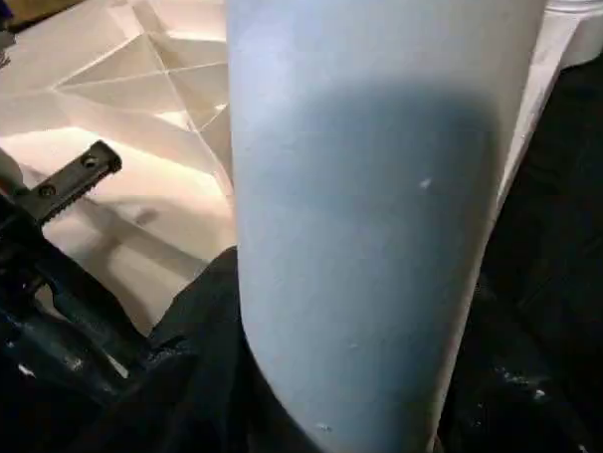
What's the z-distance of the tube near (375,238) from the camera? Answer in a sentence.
It's roughly 5.0 centimetres from the lens.
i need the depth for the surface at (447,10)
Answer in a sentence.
Its depth is about 4.1 centimetres.
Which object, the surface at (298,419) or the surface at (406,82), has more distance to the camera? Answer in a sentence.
It's the surface at (298,419).
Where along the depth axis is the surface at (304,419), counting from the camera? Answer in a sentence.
It's roughly 6.6 centimetres from the lens.
